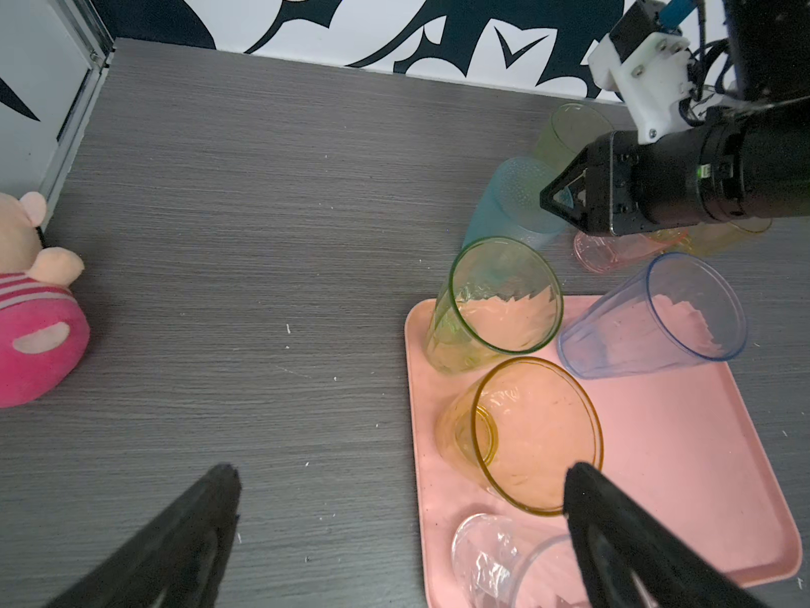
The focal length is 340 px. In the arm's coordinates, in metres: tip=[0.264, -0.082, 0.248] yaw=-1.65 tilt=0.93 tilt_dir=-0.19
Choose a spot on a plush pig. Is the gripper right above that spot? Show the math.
Plush pig: pixel (13, 296)
Going straight down, the gripper lands at: (354, 475)
Gap right in the image ≈ -0.260 m
Gap up in the image ≈ 0.114 m
Image right, in the arm's axes = (cos(yaw), sin(yaw)) = (cos(-1.65), sin(-1.65)) = (-0.079, -0.997)
Image up, in the arm's axes = (-sin(yaw), cos(yaw)) = (0.997, -0.079)
Move = gap right * image right + gap up * image up = -0.260 * (-0.079, -0.997) + 0.114 * (0.997, -0.079) = (0.134, 0.250) m
Goal = tip + move = (0.264, -0.082) + (0.134, 0.250) = (0.398, 0.168) m
Length of the move = sqrt(0.134^2 + 0.250^2) = 0.284 m
Lined up (within 0.02 m)? 0.284 >= 0.02, so no
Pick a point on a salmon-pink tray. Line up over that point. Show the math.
Salmon-pink tray: pixel (685, 457)
Going straight down, the gripper lands at: (354, 475)
Gap right in the image ≈ 0.345 m
Gap up in the image ≈ 0.011 m
Image right, in the arm's axes = (cos(yaw), sin(yaw)) = (cos(-1.65), sin(-1.65)) = (-0.079, -0.997)
Image up, in the arm's axes = (-sin(yaw), cos(yaw)) = (0.997, -0.079)
Move = gap right * image right + gap up * image up = 0.345 * (-0.079, -0.997) + 0.011 * (0.997, -0.079) = (-0.016, -0.345) m
Goal = tip + move = (0.264, -0.082) + (-0.016, -0.345) = (0.248, -0.427) m
Length of the move = sqrt((-0.016)^2 + (-0.345)^2) = 0.345 m
Lined up already (within 0.02 m)? 0.345 >= 0.02, so no
